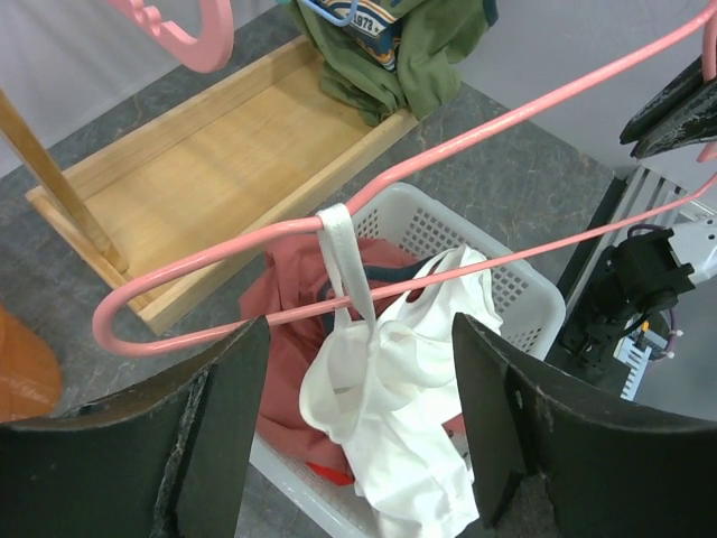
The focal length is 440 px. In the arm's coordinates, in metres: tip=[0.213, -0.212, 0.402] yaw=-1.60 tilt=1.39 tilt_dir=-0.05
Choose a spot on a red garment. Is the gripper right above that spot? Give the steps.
Red garment: pixel (295, 277)
Going straight down, the gripper lands at: (326, 446)
Error right in the image ≈ -0.038 m
Error up in the image ≈ 0.148 m
Image right, in the arm's axes = (cos(yaw), sin(yaw)) = (cos(-1.60), sin(-1.60)) = (-0.029, -1.000)
Image up, in the arm's axes = (-sin(yaw), cos(yaw)) = (1.000, -0.029)
Move = error right × image right + error up × image up = -0.038 × (-0.029, -1.000) + 0.148 × (1.000, -0.029) = (0.149, 0.034) m
Target = tip + move = (0.213, -0.212) + (0.149, 0.034) = (0.362, -0.178) m
Length of the move = √(0.149² + 0.034²) = 0.153 m
Lined up (within 0.02 m)? 0.153 ≥ 0.02, so no
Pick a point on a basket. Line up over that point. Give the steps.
Basket: pixel (401, 215)
Going straight down, the gripper lands at: (326, 446)
Error right in the image ≈ 0.086 m
Error up in the image ≈ 0.280 m
Image right, in the arm's axes = (cos(yaw), sin(yaw)) = (cos(-1.60), sin(-1.60)) = (-0.029, -1.000)
Image up, in the arm's axes = (-sin(yaw), cos(yaw)) = (1.000, -0.029)
Move = error right × image right + error up × image up = 0.086 × (-0.029, -1.000) + 0.280 × (1.000, -0.029) = (0.278, -0.094) m
Target = tip + move = (0.213, -0.212) + (0.278, -0.094) = (0.491, -0.306) m
Length of the move = √(0.278² + (-0.094)²) = 0.293 m
Already lined up (within 0.02 m)? 0.293 ≥ 0.02, so no
